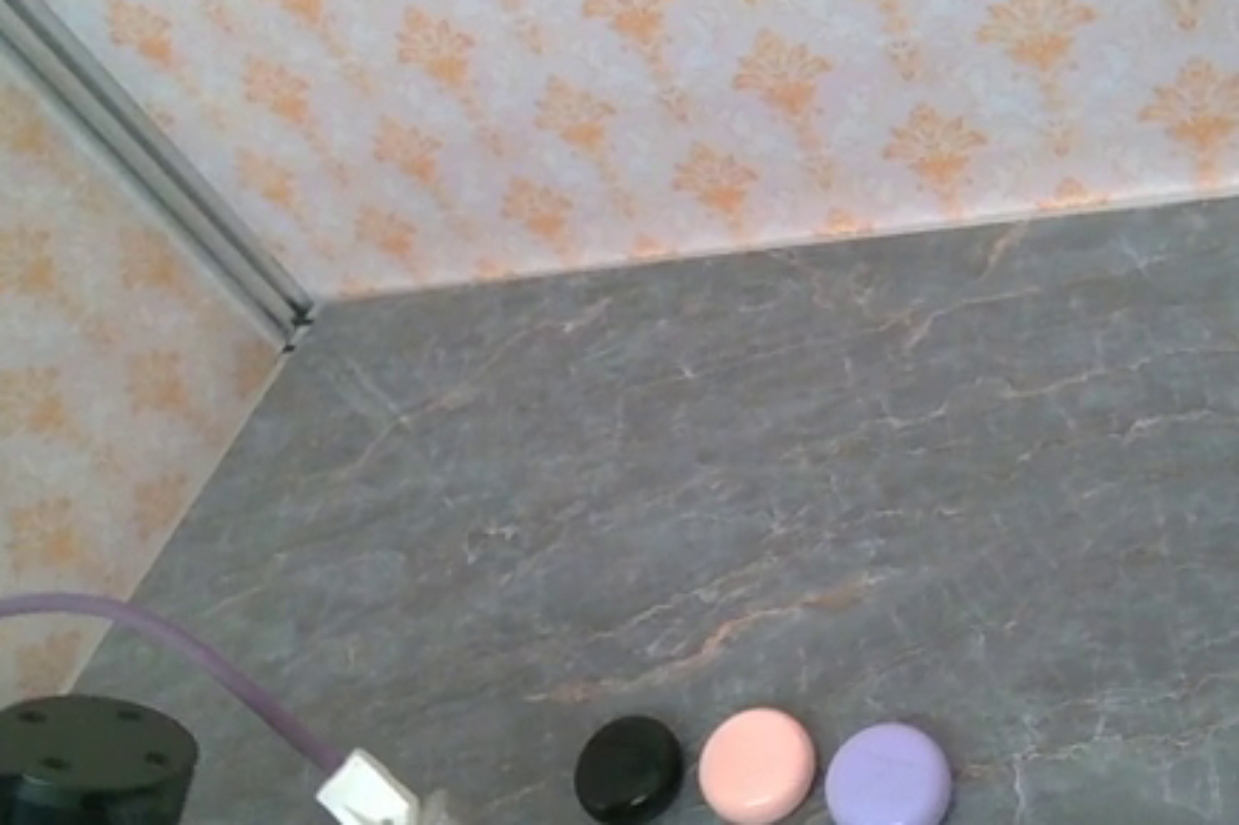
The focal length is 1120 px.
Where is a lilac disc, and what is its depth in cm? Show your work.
Pixel: (892, 775)
Edges: (826, 786), (949, 786)
Apparent size = 949 - 826 = 123 px
Actual size ≈ 4.8 cm
Depth = focal length × actual size / apparent size = 1120 × 4.8 / 123 = 43.7 cm
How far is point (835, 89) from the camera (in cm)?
62.2
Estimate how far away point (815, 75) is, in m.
0.62
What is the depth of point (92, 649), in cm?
73.7
